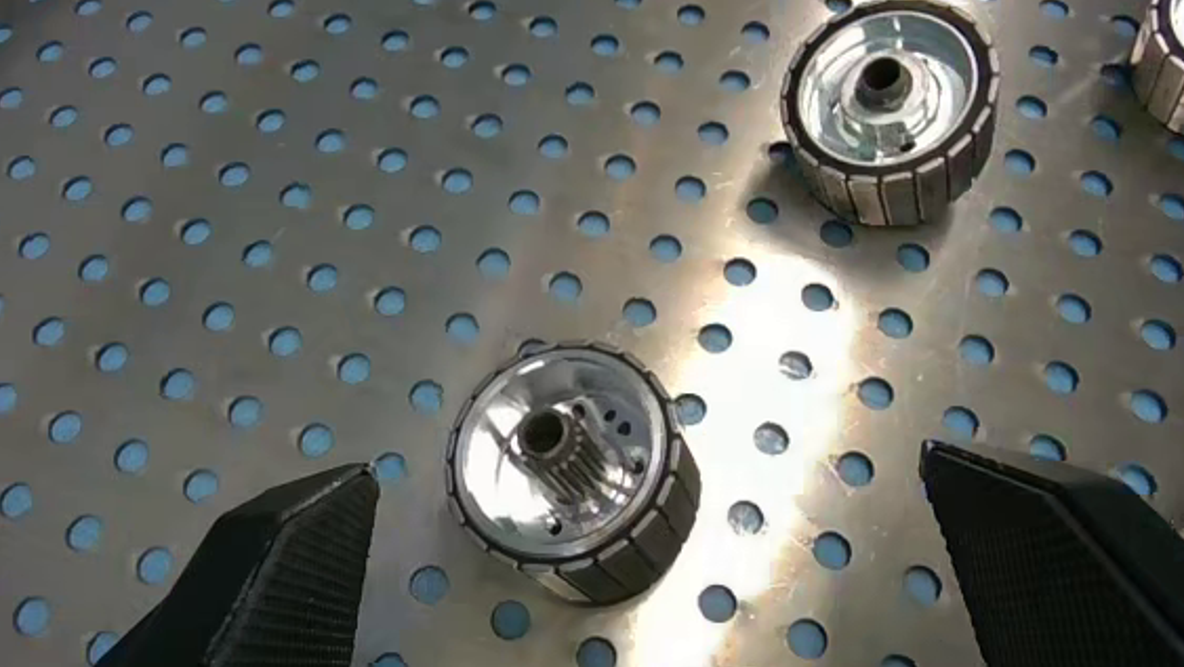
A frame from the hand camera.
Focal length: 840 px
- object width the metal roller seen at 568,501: 47 mm
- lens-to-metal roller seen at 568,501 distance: 144 mm
